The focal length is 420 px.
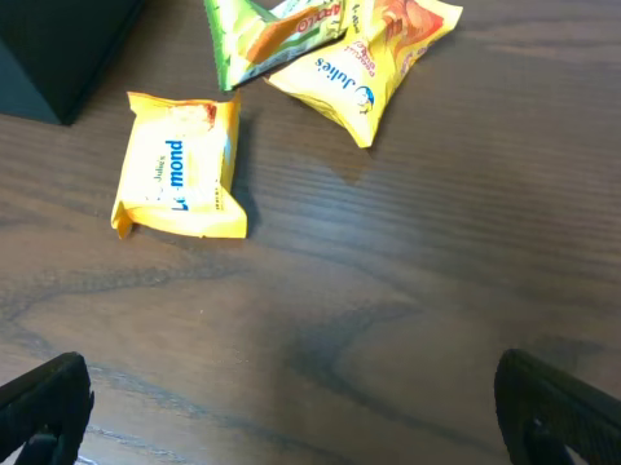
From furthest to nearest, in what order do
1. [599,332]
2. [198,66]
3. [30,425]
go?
[198,66]
[599,332]
[30,425]

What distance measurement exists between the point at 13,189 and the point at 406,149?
20.7 cm

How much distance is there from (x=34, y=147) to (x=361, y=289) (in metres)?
0.188

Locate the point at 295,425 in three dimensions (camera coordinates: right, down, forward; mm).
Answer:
(-6, 76, 165)

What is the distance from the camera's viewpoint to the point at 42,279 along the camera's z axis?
184 mm

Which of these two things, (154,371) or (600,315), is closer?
(154,371)

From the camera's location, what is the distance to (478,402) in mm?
174

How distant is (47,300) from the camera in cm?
18.0

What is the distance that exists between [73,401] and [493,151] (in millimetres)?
225

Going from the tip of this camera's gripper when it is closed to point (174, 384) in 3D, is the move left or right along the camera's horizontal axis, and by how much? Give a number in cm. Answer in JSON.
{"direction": "left", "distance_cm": 5.0}

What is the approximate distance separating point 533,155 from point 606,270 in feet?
0.227

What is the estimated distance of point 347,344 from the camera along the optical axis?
7.13 inches

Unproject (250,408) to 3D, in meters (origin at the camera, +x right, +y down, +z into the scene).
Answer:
(-0.024, 0.071, 0.166)

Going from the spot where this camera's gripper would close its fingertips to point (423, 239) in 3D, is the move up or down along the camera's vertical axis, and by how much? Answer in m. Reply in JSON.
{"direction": "up", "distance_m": 0.031}

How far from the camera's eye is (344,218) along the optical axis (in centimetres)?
20.9

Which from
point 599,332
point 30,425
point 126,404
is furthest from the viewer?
point 599,332

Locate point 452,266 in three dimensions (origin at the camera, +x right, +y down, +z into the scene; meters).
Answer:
(0.066, 0.016, 0.201)

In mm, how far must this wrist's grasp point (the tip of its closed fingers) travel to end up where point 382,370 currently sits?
93

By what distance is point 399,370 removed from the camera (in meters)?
0.178

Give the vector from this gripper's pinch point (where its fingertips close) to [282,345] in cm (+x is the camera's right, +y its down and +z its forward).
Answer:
(-0.6, 1.4, 8.4)

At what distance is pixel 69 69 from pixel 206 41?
0.085 meters

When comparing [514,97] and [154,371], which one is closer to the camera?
[154,371]

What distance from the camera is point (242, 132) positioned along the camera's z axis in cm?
23.0

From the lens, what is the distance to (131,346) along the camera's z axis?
0.571ft

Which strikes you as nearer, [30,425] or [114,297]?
[30,425]

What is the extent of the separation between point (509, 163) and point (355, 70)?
0.317 ft

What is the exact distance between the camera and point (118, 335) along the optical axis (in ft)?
0.576
